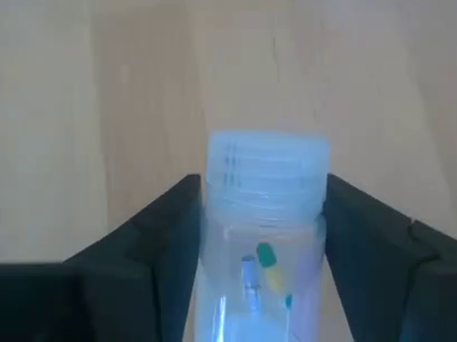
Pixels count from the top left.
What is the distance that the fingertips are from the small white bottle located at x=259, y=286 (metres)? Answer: I'd put it at 0.024 meters.
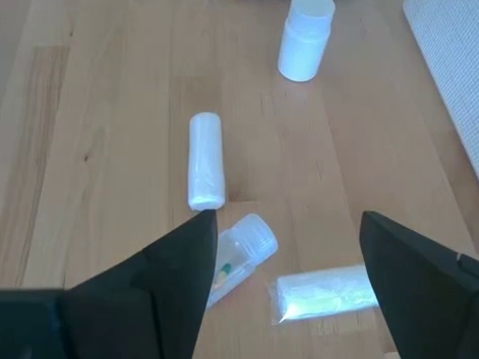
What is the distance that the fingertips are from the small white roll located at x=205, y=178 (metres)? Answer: I'd put it at 0.141 meters.
